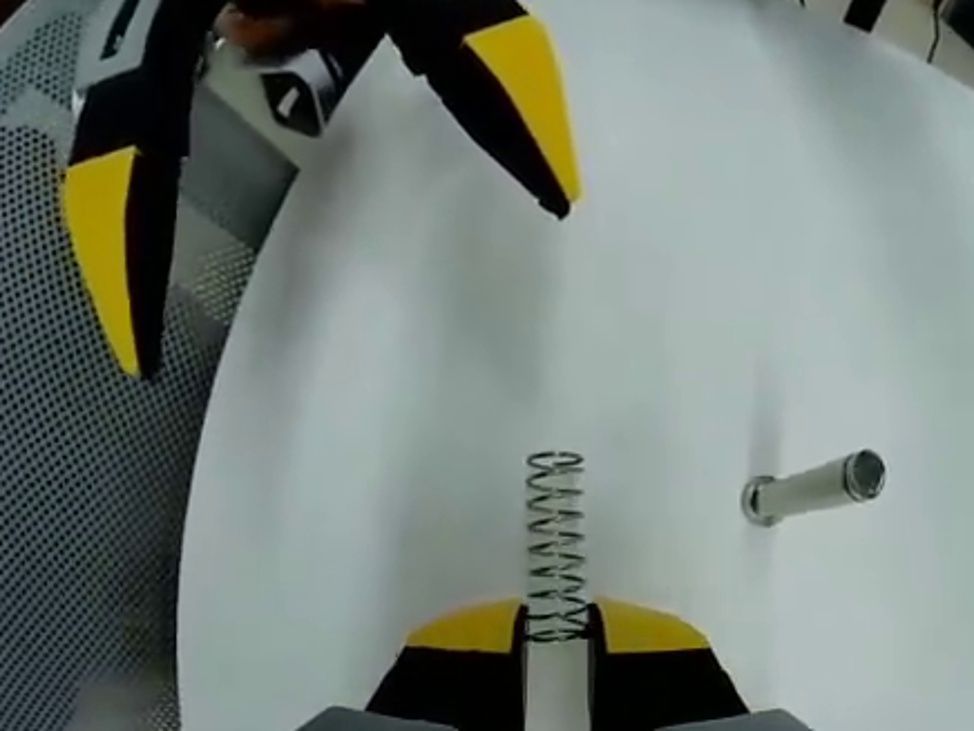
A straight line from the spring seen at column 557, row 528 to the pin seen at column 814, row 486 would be 7.5 cm long.
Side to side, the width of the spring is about 1.7 cm.
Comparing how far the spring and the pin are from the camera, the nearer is the pin.
